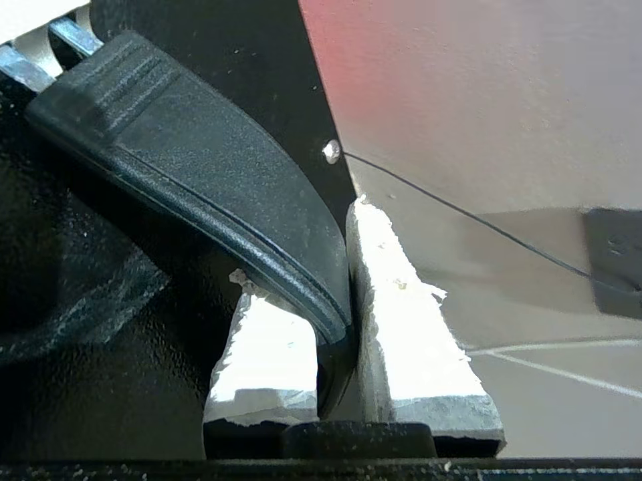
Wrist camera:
- How far is the spot at (x=489, y=83) beyond the spot at (x=640, y=62) as seen from the camera, in centimeters?
- 5.2 cm
- From the camera, how far is the spot at (x=594, y=277), in centimeters?
- 47.3 cm
- What's the range from the camera to the spot at (x=566, y=139), in centimeters?
- 36.2 cm
